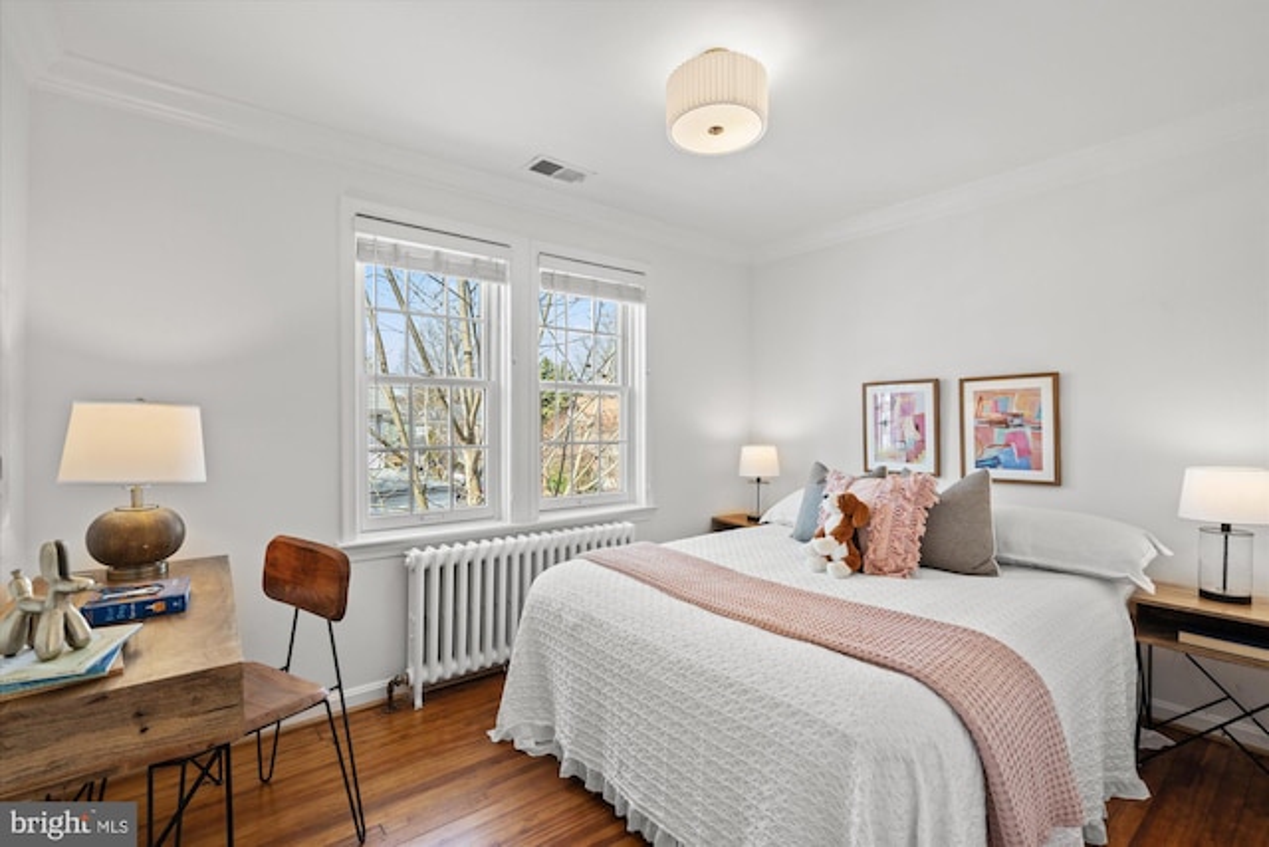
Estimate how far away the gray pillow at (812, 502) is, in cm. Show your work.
Opposite edges: (823, 464), (802, 542)
Physical span: about 40.9 cm
Span in the image = sqrt((823 - 802)^2 + (542 - 464)^2) = 81 px
Focal length: about 590 px
Distance from the camera = focal length * physical span / span in the image = 590 * 40.9 / 81 = 297.9 cm
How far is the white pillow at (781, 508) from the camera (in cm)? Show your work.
Opposite edges: (799, 488), (787, 527)
Physical span: about 23.7 cm
Span in the image = sqrt((799 - 787)^2 + (527 - 488)^2) = 41 px
Distance from the camera = focal length * physical span / span in the image = 590 * 23.7 / 41 = 341.0 cm
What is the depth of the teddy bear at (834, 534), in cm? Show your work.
Opposite edges: (839, 493), (839, 578)
Physical span: about 35.0 cm
Span in the image = 578 - 493 = 85 px
Distance from the camera = focal length * physical span / span in the image = 590 * 35.0 / 85 = 242.9 cm
